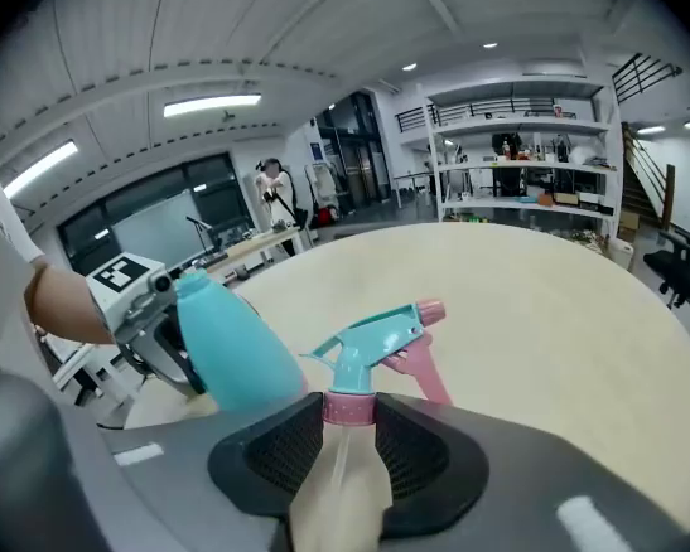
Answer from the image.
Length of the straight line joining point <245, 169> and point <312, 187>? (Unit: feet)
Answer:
around 4.9 feet
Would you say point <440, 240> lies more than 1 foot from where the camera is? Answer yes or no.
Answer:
yes
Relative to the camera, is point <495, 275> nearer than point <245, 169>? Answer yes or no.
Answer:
yes
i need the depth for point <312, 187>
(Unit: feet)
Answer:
around 14.1 feet
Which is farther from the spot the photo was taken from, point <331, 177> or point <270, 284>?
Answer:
point <331, 177>
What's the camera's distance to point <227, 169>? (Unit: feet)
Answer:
around 11.1 feet
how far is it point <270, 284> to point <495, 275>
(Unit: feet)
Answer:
around 1.7 feet
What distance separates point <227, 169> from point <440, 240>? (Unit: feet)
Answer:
around 14.6 feet
